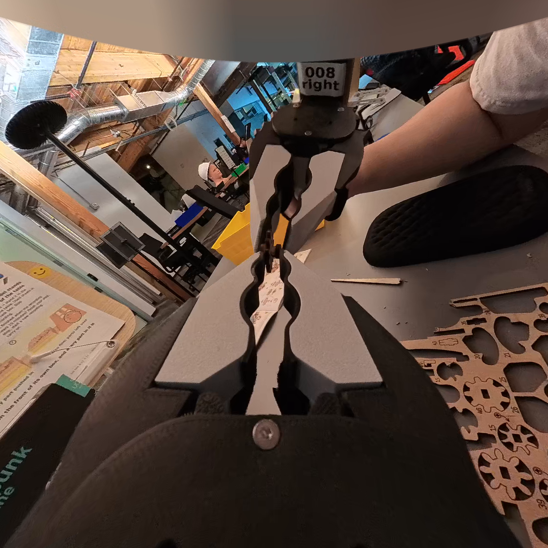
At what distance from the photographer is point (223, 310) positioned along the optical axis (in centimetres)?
8.9

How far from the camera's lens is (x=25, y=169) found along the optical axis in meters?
2.31

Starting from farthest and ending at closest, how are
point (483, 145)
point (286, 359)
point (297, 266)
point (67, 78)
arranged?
point (67, 78) > point (483, 145) > point (297, 266) > point (286, 359)

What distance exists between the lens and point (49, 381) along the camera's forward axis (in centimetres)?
32.1

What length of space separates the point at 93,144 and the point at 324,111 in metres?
6.43

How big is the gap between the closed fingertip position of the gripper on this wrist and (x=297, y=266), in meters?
0.04

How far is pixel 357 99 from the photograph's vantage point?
45.09 inches

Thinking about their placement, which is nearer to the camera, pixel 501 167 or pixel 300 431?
pixel 300 431

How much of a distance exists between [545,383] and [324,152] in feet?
0.70

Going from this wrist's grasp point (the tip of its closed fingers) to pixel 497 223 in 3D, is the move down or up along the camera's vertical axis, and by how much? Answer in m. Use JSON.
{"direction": "up", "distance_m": 0.033}

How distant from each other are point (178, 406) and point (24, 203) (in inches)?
196.51

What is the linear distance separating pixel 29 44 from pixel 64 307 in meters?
2.94

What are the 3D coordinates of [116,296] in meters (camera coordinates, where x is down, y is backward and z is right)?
(0.365, -3.743, -2.567)

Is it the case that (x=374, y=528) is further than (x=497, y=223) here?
No

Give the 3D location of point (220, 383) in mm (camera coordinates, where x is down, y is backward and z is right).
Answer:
(32, -67, -16)

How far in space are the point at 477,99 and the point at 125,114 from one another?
17.413ft

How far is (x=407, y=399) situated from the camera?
6.0 centimetres

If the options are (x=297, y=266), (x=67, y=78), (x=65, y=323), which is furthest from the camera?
(x=67, y=78)

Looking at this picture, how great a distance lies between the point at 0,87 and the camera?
1987 mm

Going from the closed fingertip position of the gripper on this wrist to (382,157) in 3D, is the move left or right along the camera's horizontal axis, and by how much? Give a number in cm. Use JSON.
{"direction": "right", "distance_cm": 14.4}

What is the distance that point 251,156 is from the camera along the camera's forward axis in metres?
0.19

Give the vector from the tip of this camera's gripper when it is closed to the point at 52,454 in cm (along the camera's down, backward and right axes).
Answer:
(20.8, -9.4, -23.7)

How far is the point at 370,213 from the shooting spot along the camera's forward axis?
41.8cm

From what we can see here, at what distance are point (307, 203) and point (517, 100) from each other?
0.27 metres

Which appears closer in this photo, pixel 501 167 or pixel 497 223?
pixel 497 223

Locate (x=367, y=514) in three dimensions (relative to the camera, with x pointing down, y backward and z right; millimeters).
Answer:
(42, -40, 16)

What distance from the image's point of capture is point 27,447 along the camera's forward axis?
23.5cm
